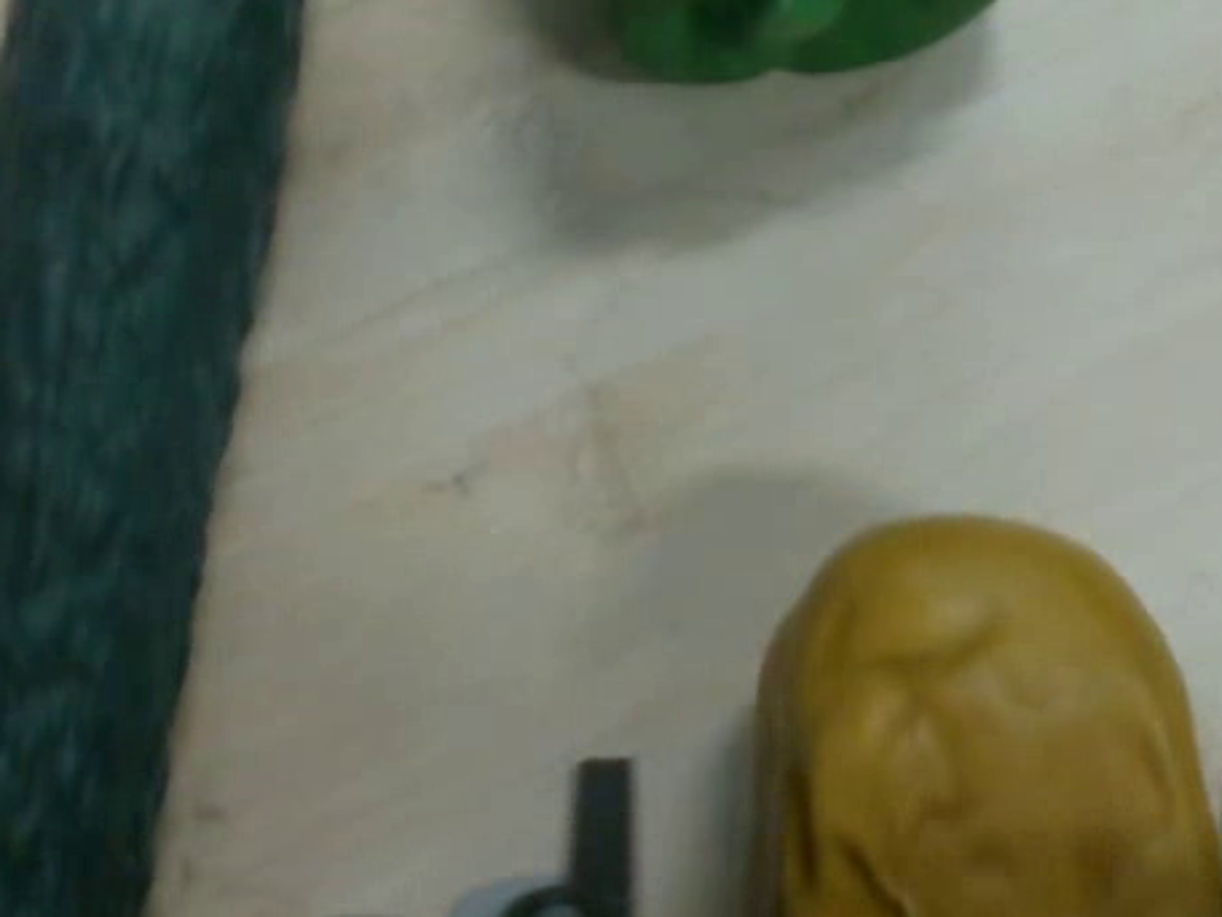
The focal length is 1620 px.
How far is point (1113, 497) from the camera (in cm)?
23.7
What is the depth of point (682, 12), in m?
0.228
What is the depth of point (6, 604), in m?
0.196
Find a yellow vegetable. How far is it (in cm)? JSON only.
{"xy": [992, 896], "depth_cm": 16.9}
